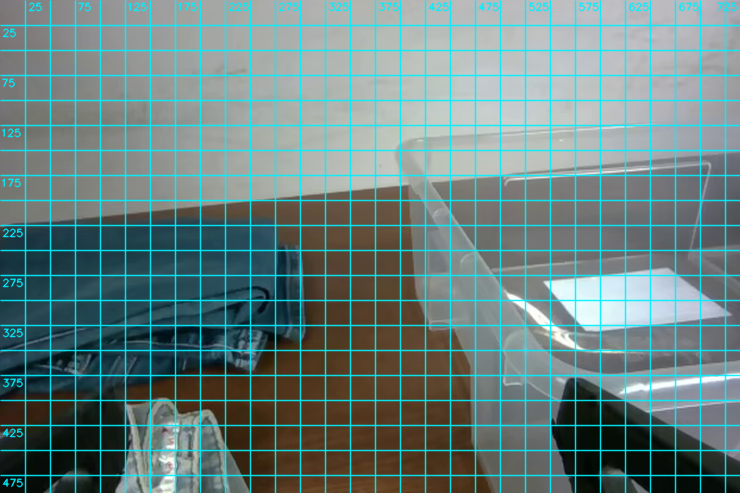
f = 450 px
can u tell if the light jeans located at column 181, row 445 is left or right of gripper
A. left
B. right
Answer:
A
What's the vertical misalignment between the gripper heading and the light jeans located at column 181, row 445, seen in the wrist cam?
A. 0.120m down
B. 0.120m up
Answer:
A
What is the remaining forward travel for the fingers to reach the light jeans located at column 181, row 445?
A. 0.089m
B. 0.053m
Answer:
A
